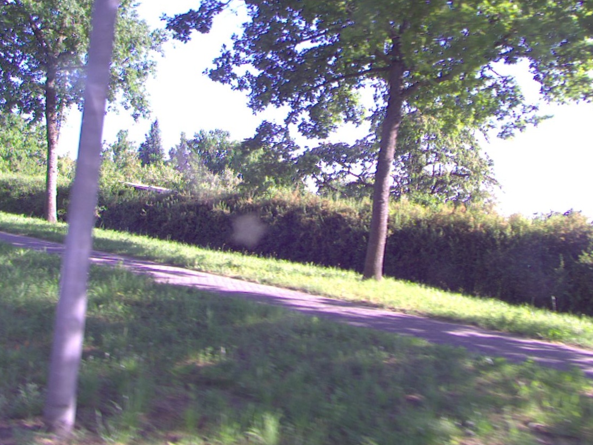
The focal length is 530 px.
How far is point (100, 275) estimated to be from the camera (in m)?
8.82

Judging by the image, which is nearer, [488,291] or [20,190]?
[488,291]

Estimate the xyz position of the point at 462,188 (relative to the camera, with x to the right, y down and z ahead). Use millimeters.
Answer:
(8355, -1650, 26673)

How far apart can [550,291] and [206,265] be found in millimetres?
8400

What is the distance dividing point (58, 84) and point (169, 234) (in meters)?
6.62

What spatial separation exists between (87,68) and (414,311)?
7193mm

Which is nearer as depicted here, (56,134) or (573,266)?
(573,266)

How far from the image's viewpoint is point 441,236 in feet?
49.6

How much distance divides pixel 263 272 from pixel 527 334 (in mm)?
5504

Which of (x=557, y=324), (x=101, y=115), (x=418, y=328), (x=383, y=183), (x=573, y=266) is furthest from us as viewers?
(x=573, y=266)

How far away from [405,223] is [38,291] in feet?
38.1

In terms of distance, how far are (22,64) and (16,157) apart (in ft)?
131

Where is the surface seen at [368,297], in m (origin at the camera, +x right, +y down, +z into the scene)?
(1.33, 1.32, 9.68)

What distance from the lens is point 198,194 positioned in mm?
23413

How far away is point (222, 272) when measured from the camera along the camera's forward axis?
11324 mm

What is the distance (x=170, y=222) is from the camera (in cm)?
2156

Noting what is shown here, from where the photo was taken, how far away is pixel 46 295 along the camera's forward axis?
23.9 ft

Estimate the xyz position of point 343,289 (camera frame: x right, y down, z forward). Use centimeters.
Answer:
(93, 125, 1038)

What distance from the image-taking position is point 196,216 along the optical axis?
21.2 meters

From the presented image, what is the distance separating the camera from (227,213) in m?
20.1

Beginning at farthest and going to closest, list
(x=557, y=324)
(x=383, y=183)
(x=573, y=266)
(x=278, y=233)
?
(x=278, y=233) → (x=573, y=266) → (x=383, y=183) → (x=557, y=324)

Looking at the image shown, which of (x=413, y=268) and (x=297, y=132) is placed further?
(x=413, y=268)

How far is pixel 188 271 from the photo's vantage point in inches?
442
